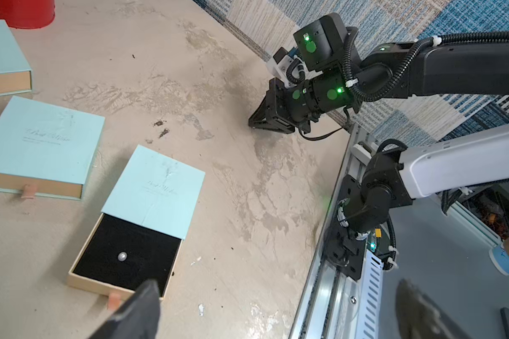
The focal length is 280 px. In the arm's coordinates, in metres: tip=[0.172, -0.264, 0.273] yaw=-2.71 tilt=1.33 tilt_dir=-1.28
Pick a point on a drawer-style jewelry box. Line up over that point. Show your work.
Drawer-style jewelry box: at (155, 189)
Spot straight below the gripper: below the image
Gap right in the image ~ -0.046 m
Gap up in the image ~ 0.161 m
Image right, in the arm's axes = (cos(yaw), sin(yaw)) = (cos(-2.71), sin(-2.71)) = (-0.908, -0.418)
Image up, in the arm's axes = (-sin(yaw), cos(yaw)) = (0.418, -0.908)
Move = gap right * image right + gap up * image up = -0.046 * (-0.908, -0.418) + 0.161 * (0.418, -0.908) = (0.109, -0.127) m
Target = tip + move = (0.172, -0.264) + (0.109, -0.127) = (0.281, -0.391) m
Distance to move = sqrt(0.109**2 + (-0.127)**2) = 0.167 m
Already lined up (within 0.02 m)? 0.167 >= 0.02, so no
